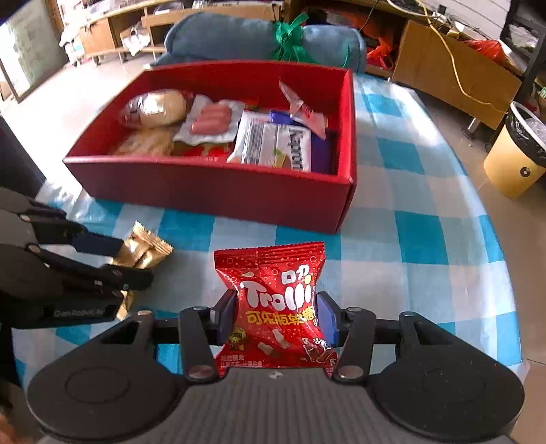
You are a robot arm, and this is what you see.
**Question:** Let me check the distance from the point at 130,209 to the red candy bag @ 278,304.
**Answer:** 18.2cm

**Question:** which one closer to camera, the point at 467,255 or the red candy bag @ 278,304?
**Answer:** the red candy bag @ 278,304

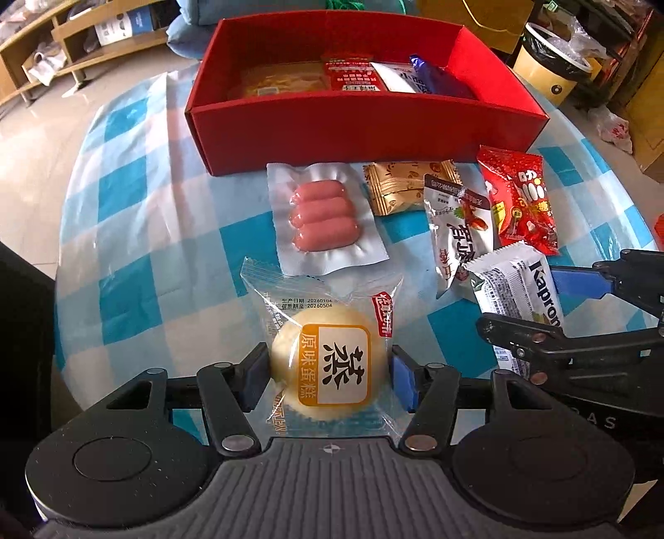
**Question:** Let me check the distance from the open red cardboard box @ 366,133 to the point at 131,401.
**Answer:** 20.1cm

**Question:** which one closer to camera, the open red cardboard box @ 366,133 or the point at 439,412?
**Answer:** the point at 439,412

